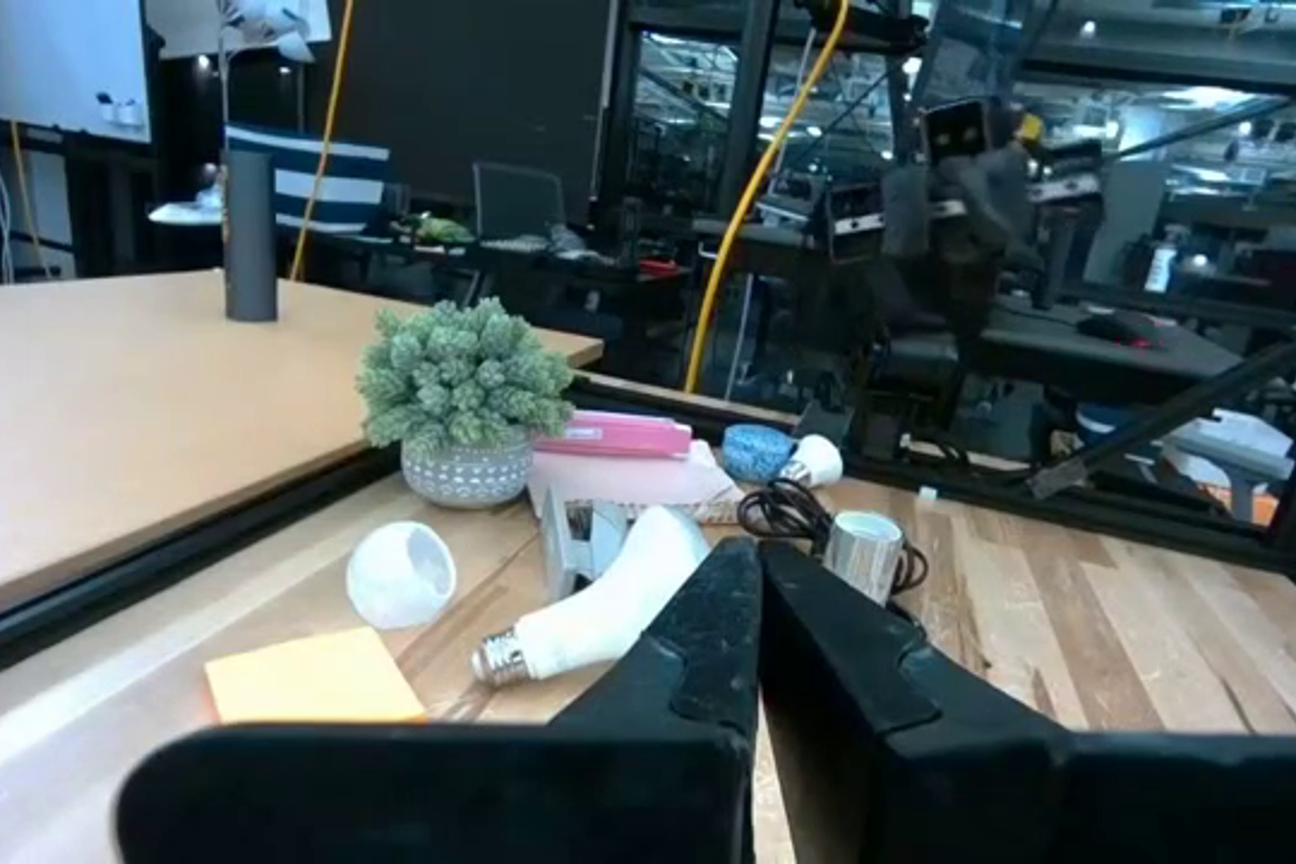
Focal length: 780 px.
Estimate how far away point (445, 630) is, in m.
0.42
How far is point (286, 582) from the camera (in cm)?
44.4
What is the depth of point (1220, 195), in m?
2.47
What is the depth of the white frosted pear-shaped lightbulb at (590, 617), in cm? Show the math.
Actual size: about 12.7 cm
Edges: (509, 682), (700, 529)
Size in the image = sqrt((700 - 509)^2 + (682 - 529)^2) = 245 px
Depth = focal length * actual size / size in the image = 780 * 12.7 / 245 = 40.4 cm
